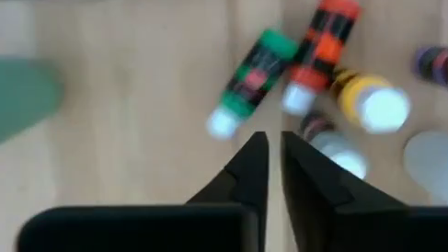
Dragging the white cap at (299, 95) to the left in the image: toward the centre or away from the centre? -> Toward the centre.
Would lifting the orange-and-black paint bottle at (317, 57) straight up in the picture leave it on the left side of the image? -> No.
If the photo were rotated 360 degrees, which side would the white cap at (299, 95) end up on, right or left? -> Right.
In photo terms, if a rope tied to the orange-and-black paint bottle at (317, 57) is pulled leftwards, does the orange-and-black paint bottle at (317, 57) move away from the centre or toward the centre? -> Toward the centre.
